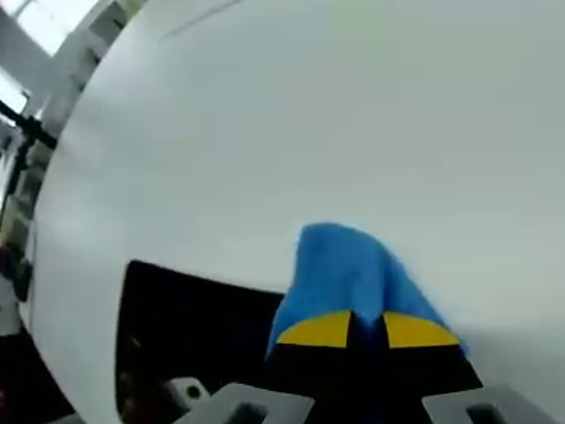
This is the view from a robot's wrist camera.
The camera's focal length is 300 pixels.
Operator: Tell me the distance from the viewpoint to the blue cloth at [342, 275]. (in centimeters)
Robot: around 12.4 centimeters
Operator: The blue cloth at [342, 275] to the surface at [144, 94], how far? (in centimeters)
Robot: around 38.9 centimeters
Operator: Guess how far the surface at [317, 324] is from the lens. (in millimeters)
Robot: around 100 millimeters
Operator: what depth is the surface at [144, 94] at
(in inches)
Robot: around 14.9 inches
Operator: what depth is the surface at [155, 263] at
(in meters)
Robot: around 0.232 meters
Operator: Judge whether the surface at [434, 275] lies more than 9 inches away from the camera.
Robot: no
